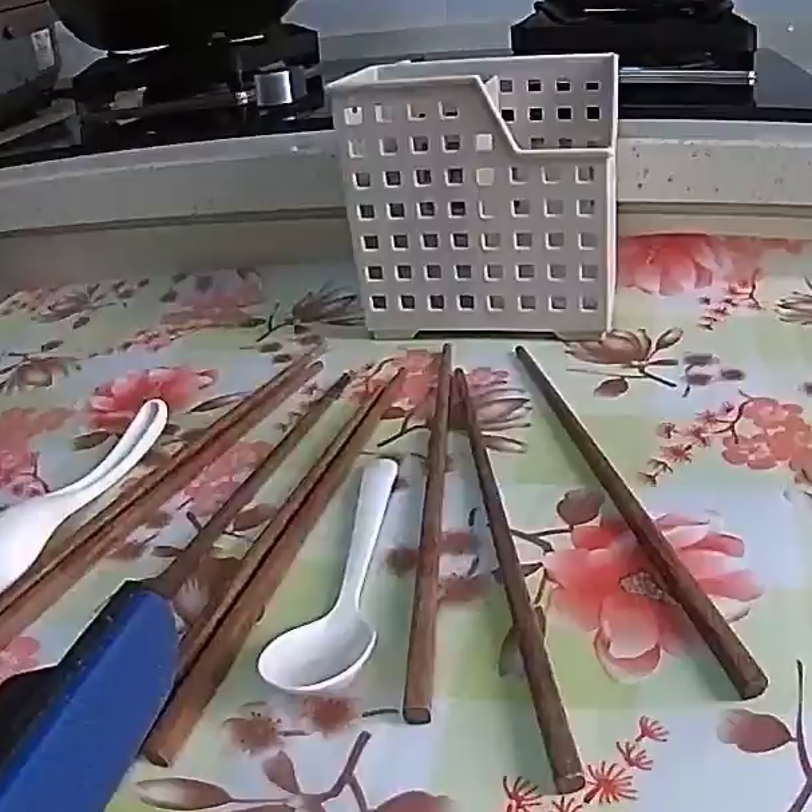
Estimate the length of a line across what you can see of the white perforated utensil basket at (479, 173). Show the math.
True size ~ 14.3 cm
Opposite edges: (344, 195), (614, 195)
Size in the image = 614 - 344 = 270 px
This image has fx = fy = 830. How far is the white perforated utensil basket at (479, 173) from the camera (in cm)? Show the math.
Distance from the camera = focal length * true size / size in the image = 830 * 14.3 / 270 = 44.0 cm
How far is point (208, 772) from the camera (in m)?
0.208
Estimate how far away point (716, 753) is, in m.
0.210
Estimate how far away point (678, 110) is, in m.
0.534
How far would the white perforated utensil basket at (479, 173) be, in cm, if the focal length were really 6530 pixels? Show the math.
Distance from the camera = focal length * true size / size in the image = 6530 * 14.3 / 270 = 345.8 cm
